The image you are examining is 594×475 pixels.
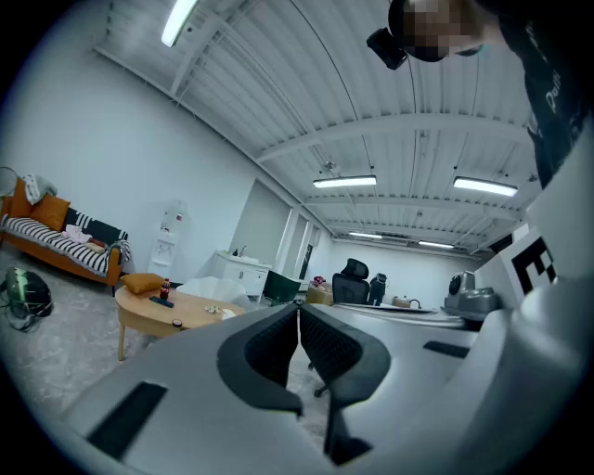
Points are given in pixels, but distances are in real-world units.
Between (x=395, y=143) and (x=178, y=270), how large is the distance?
12.179ft

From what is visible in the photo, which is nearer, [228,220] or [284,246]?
[228,220]

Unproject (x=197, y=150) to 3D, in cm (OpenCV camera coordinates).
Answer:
(-159.1, -138.7, 175.1)

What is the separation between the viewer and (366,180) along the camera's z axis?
6.487 feet

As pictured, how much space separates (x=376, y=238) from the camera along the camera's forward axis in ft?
14.780

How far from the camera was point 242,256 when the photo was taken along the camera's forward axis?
8.781ft

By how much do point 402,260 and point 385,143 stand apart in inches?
160.02

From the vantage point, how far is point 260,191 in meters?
3.015

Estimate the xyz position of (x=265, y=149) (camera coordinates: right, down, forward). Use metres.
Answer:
(-0.593, -1.677, 2.395)

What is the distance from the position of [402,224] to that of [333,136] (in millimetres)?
3533

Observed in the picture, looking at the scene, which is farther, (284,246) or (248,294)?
(284,246)

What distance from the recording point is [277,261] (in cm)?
371.2

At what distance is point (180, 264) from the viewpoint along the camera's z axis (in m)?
1.806

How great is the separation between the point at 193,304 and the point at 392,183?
3.323 metres

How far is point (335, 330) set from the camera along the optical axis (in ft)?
0.217

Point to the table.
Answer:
[158, 311]

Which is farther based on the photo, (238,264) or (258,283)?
(258,283)

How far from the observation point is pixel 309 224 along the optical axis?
15.069ft
